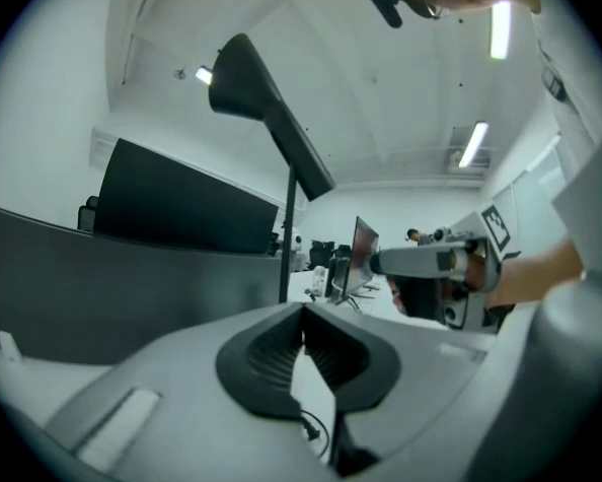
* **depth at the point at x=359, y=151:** 3.360m
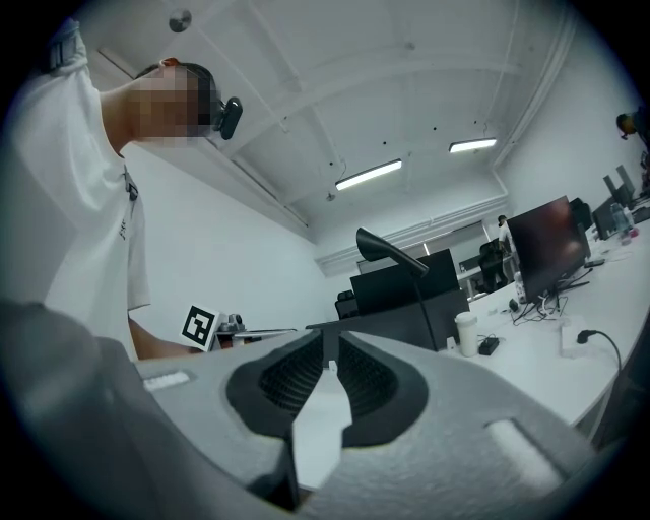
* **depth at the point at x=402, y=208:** 3.427m
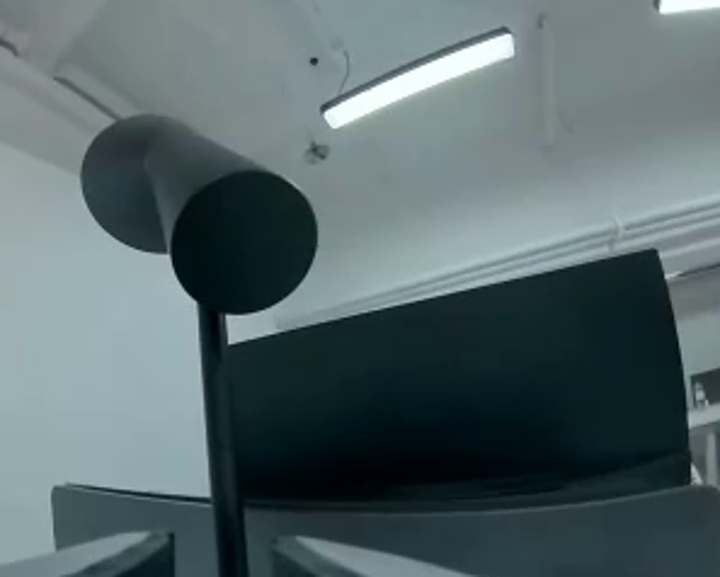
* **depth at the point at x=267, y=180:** 0.100m
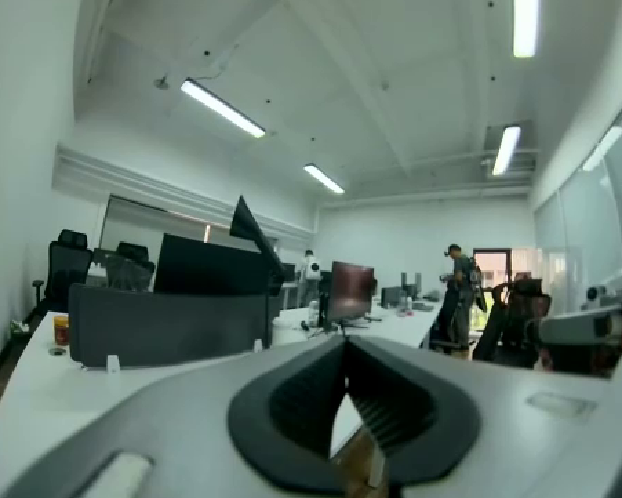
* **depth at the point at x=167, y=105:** 2.567m
